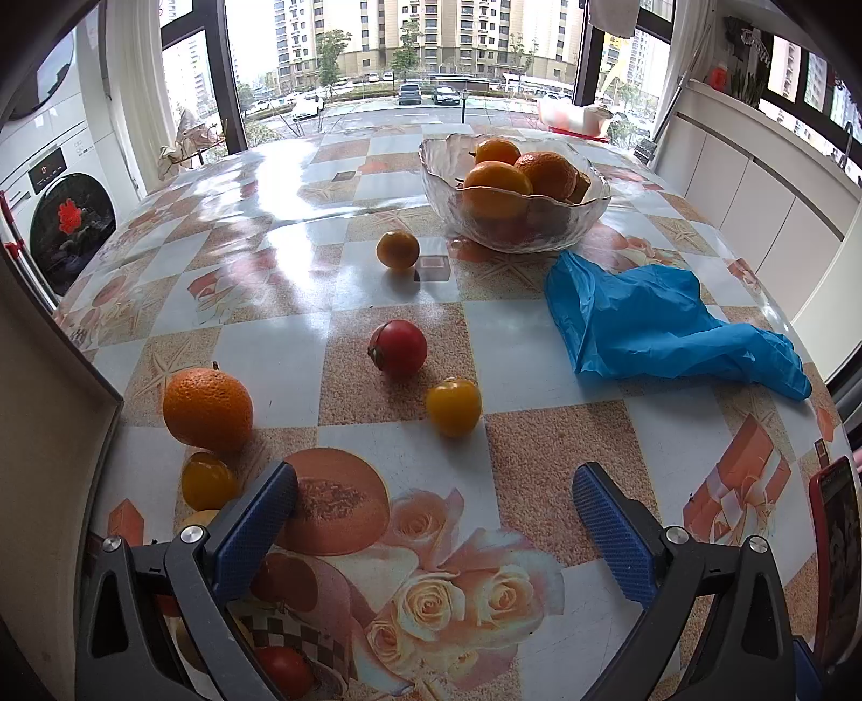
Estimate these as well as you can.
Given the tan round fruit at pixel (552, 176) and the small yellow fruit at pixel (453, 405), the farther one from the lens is the tan round fruit.
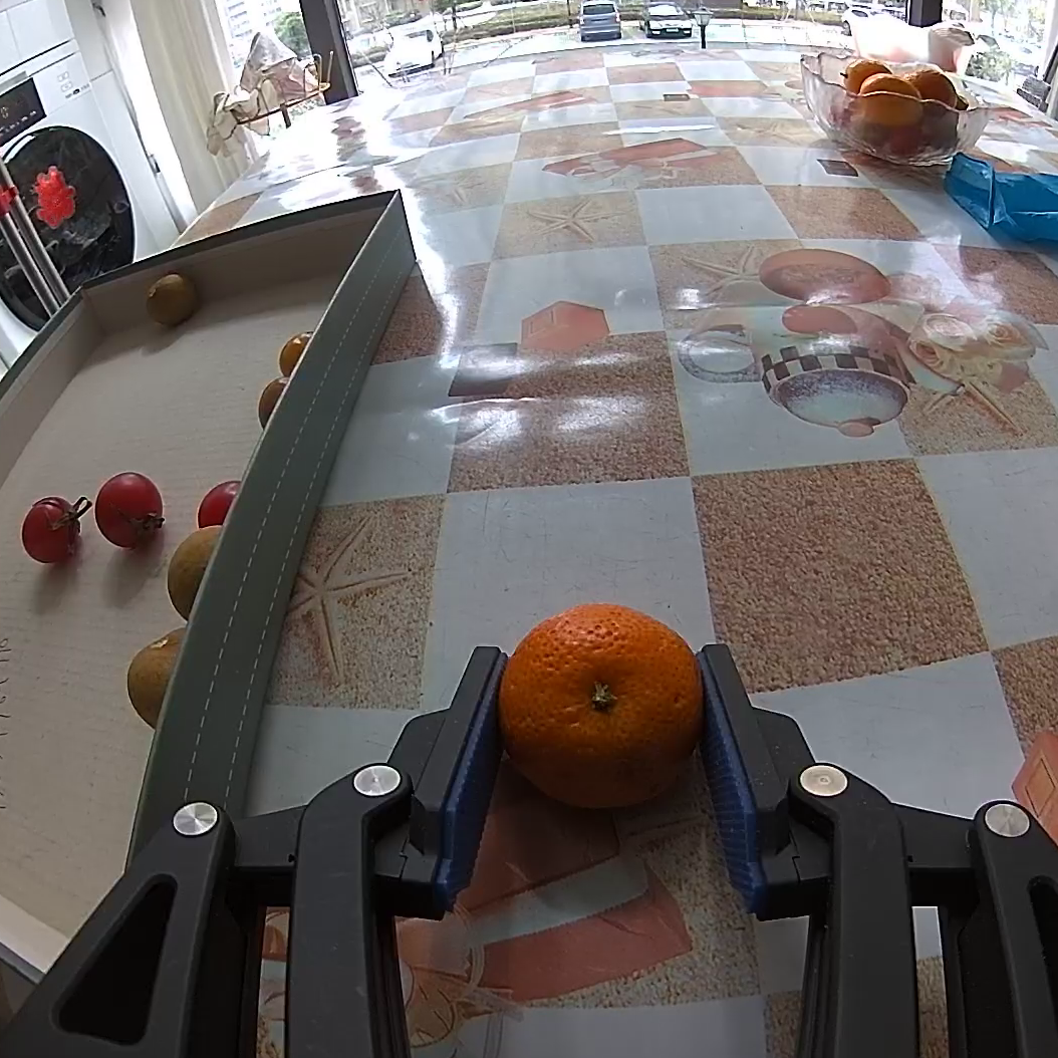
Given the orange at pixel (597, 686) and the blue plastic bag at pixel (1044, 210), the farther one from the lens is the blue plastic bag.
